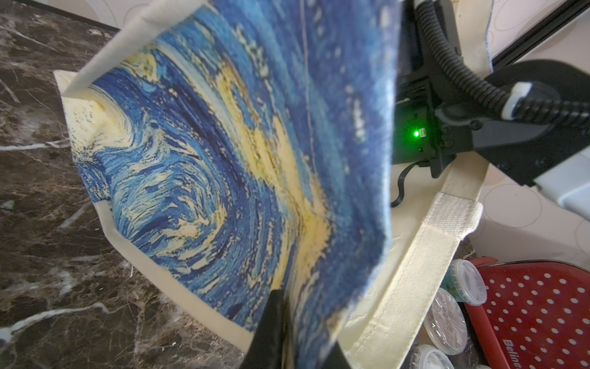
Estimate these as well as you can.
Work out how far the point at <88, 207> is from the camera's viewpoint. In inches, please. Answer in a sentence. That's 8.6 inches.
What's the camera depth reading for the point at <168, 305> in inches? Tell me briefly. Somewhere near 8.3 inches.
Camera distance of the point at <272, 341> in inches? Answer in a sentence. I'd say 2.5 inches.
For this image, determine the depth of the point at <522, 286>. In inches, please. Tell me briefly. 13.4 inches, roughly.
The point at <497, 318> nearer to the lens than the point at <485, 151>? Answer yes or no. no
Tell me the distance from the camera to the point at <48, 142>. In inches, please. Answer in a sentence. I'd estimate 8.8 inches.
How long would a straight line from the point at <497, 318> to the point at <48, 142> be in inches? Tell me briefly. roughly 27.3 inches
